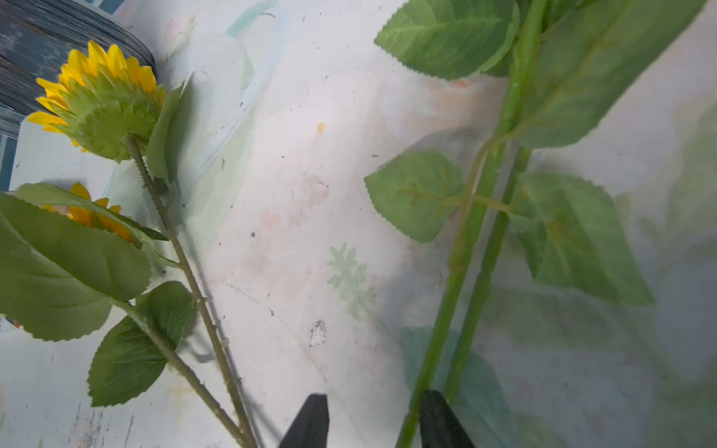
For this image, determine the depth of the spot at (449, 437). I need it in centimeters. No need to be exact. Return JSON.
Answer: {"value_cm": 7}
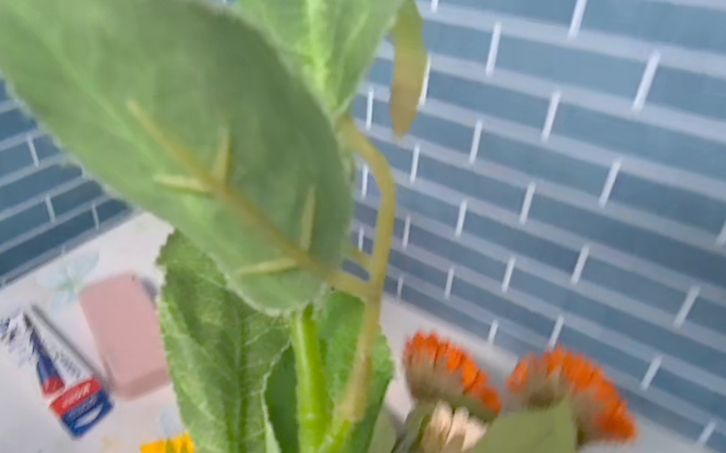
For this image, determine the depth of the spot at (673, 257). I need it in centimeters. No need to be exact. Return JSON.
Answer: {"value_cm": 50}
